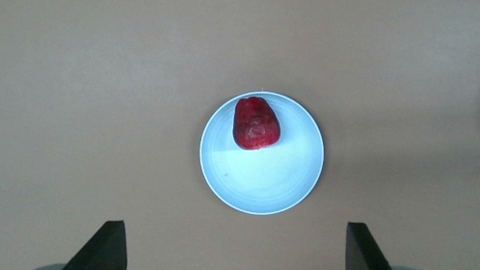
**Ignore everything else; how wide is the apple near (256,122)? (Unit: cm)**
~6.5 centimetres

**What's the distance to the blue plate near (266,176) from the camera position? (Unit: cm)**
~61.8 centimetres

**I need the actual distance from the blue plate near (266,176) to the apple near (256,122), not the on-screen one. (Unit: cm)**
~13.1 centimetres

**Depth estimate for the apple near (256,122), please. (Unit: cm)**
~52.7 centimetres

